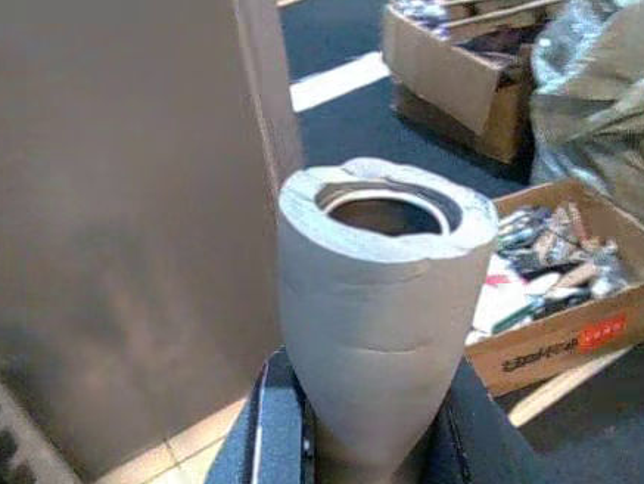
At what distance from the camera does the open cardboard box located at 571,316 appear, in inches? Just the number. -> 38.5
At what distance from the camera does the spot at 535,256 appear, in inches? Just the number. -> 46.6
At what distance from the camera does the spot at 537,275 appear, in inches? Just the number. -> 45.2
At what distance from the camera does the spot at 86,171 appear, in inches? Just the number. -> 29.6
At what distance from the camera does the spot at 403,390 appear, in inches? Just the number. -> 2.9
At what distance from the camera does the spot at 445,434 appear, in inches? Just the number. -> 3.1
